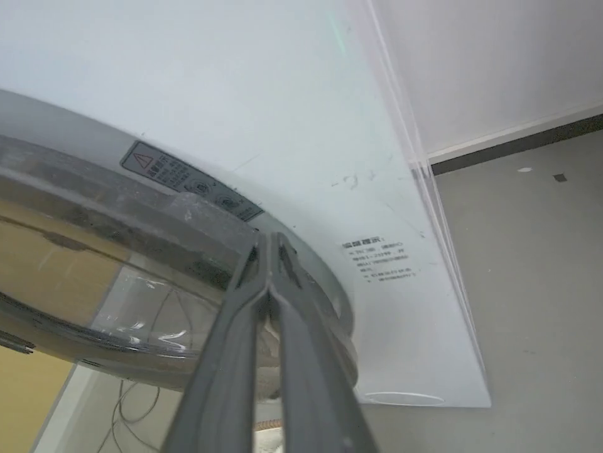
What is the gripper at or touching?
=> The gripper's fingers are at the curved rim of a rounded, see-through part, but it isn't clear whether they are gripping it.
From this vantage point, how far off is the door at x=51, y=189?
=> 9.5 cm
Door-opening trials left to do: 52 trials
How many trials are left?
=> There are 52 trials left to do.
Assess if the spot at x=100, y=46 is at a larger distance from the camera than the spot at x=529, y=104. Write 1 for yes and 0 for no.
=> 0
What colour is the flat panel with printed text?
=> White
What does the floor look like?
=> The floor is plain, smooth and grey.
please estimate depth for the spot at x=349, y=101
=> 10.9 cm
